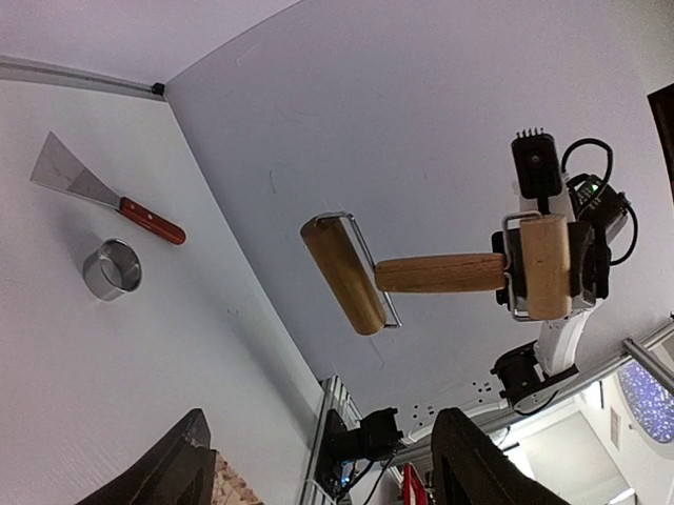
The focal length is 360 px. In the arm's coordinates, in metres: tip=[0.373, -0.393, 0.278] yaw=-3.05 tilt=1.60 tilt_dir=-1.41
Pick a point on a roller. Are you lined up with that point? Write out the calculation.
Roller: at (342, 274)
Spot straight below the gripper: (6, 485)
Offset right in the image ≈ 0.033 m
Offset up in the image ≈ 0.169 m
Image right, in the arm's axes = (cos(yaw), sin(yaw)) = (cos(-3.05), sin(-3.05)) = (-0.996, -0.091)
Image up, in the arm's axes = (-sin(yaw), cos(yaw)) = (0.091, -0.996)
Move = offset right × image right + offset up × image up = 0.033 × (-0.996, -0.091) + 0.169 × (0.091, -0.996) = (-0.017, -0.171) m
Goal = tip + move = (0.373, -0.393) + (-0.017, -0.171) = (0.356, -0.564) m
Distance to move = √((-0.017)² + (-0.171)²) = 0.172 m
Lined up (within 0.02 m)? 0.172 ≥ 0.02, so no
